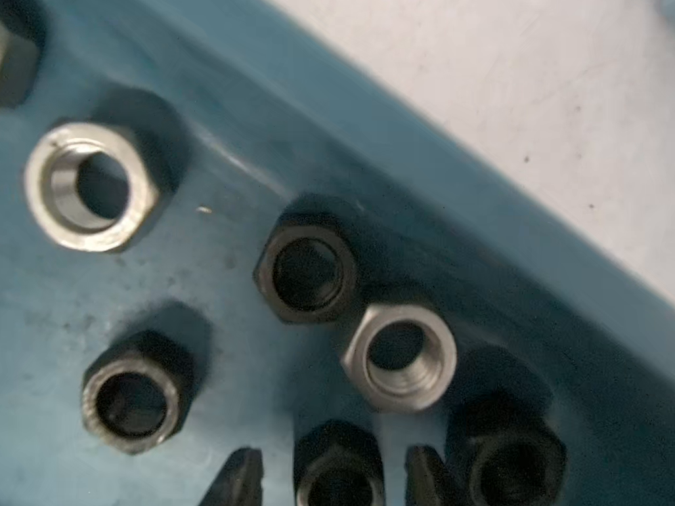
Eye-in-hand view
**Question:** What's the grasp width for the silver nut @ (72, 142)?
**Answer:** 23 mm.

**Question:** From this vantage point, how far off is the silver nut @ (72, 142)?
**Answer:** 85 mm.

